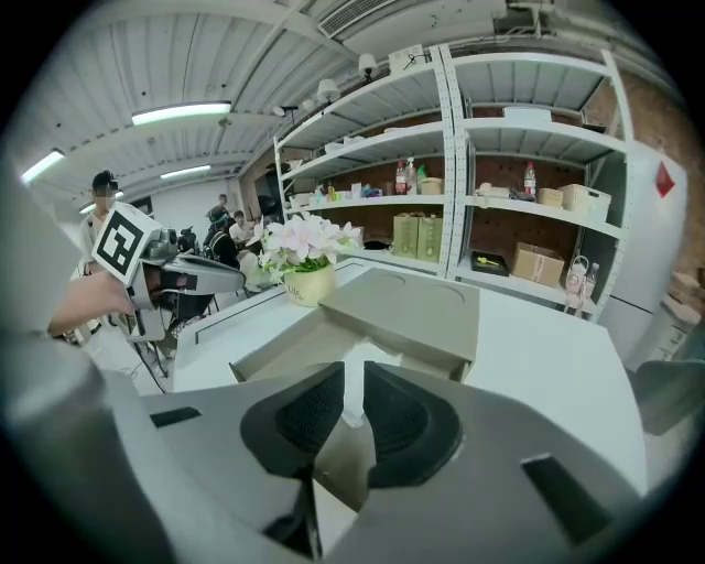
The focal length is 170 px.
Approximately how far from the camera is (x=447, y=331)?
18.9cm

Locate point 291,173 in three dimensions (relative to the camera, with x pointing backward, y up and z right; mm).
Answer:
(-1611, 1215, -687)

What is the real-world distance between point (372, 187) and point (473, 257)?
130.6cm

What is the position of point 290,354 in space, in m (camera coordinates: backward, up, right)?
(-0.230, -0.108, -0.094)

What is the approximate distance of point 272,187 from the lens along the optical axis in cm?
229.8

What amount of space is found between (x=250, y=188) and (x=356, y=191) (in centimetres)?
449.0

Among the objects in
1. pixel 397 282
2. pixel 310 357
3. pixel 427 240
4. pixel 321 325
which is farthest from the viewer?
pixel 427 240

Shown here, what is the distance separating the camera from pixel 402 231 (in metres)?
1.09

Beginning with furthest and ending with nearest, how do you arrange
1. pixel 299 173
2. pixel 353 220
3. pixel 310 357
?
pixel 353 220 > pixel 299 173 > pixel 310 357

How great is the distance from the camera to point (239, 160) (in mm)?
3433

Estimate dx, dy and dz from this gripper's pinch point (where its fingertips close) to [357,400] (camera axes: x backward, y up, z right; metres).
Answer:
(-0.053, -0.076, 0.012)

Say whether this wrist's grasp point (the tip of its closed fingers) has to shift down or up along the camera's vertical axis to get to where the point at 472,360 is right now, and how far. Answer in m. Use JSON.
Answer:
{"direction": "down", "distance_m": 0.031}

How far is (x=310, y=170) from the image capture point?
5.034ft

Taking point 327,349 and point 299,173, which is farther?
point 299,173

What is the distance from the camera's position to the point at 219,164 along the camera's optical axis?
10.841 feet

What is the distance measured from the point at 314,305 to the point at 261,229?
19.2cm

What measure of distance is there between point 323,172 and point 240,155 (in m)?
3.80

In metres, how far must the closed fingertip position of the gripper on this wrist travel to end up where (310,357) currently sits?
0.14

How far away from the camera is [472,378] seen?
0.17 m

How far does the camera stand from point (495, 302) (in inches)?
12.00

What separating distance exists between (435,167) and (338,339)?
166.7cm

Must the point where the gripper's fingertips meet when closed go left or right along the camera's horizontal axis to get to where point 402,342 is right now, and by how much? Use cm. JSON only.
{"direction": "right", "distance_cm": 7.0}

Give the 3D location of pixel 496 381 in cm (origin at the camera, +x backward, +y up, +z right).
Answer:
(-15.8, -12.9, 18.6)

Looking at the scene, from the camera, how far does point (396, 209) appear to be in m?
1.64

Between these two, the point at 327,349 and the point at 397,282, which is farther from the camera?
the point at 397,282

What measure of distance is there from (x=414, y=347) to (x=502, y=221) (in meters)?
1.54

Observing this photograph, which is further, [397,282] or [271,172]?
[271,172]
